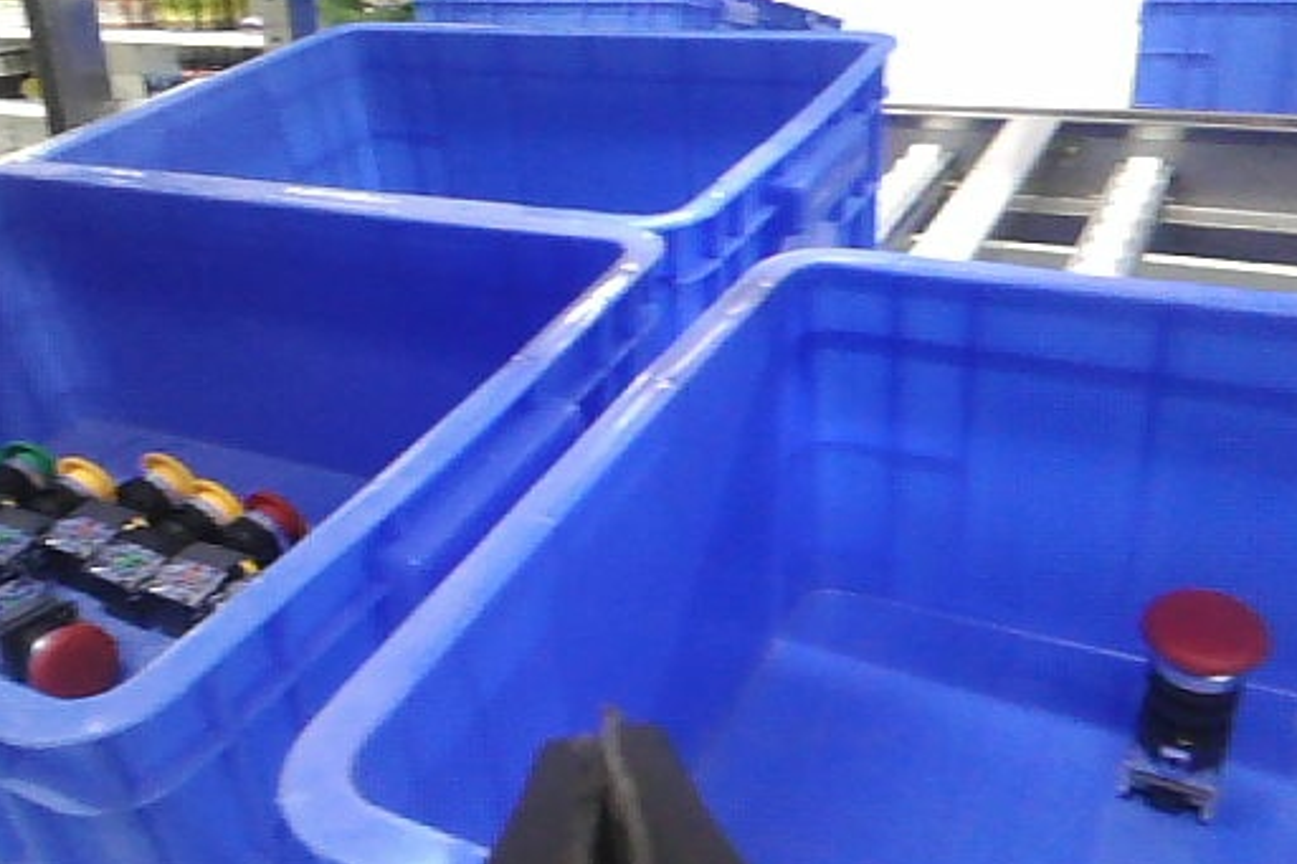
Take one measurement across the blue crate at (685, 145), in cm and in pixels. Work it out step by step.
Actual size: about 48.2 cm
Edge pixels: (59, 160), (877, 176)
Size in pixels = sqrt((877 - 59)^2 + (176 - 160)^2) = 818 px
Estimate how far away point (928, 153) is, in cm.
108.3
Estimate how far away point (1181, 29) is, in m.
1.325
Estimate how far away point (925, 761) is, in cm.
47.7
